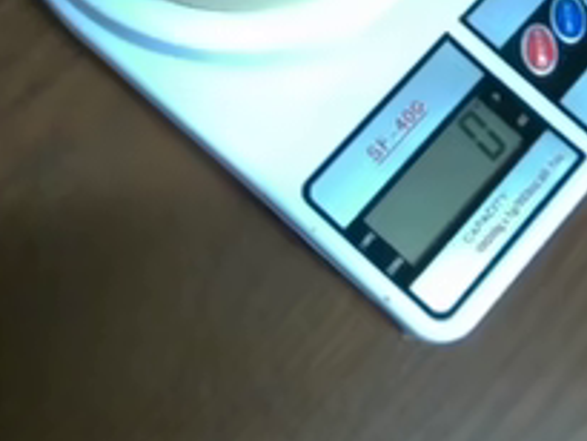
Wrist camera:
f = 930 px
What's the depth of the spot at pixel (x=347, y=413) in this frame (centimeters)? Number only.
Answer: 26.9
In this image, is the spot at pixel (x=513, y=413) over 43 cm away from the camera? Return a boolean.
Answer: False
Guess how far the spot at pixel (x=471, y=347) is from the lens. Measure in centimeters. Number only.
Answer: 27.4
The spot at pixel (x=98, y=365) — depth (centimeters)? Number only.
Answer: 27.2
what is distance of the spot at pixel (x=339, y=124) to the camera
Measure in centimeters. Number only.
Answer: 27.0
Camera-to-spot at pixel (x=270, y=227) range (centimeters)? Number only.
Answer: 28.3
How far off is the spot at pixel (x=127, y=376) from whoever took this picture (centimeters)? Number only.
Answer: 27.1
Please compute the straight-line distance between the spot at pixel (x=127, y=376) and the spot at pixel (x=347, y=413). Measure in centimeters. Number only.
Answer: 6.4
